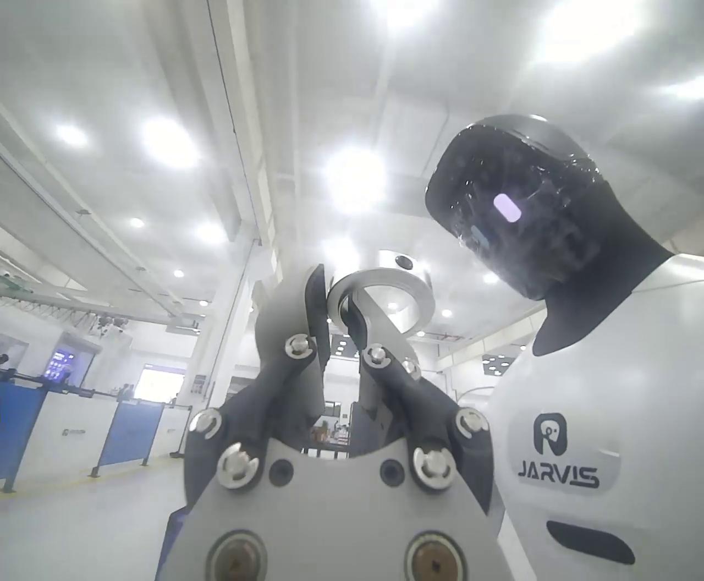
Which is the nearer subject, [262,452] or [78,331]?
[262,452]

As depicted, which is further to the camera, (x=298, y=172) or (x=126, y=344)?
(x=126, y=344)

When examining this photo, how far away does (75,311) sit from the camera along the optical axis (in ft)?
18.658

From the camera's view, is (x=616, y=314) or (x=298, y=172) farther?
(x=298, y=172)

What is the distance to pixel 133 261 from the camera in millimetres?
5147

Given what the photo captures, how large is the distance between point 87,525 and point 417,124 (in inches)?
236.62

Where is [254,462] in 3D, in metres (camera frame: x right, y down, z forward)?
(-0.020, 0.039, 0.059)

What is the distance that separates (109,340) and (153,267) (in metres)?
2.094

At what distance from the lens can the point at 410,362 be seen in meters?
0.091

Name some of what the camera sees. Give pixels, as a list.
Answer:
- metal ring (374, 274)

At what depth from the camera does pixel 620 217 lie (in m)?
0.246

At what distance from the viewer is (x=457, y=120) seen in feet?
11.907

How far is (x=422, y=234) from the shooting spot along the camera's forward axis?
5.555m

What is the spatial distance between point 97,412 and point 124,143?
149.67 inches

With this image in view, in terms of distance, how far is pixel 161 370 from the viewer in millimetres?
5829

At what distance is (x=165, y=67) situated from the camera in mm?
2993

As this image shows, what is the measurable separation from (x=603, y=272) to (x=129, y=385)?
23.566 ft

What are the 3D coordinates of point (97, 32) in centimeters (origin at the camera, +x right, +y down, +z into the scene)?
(-274.6, -289.1, 253.6)
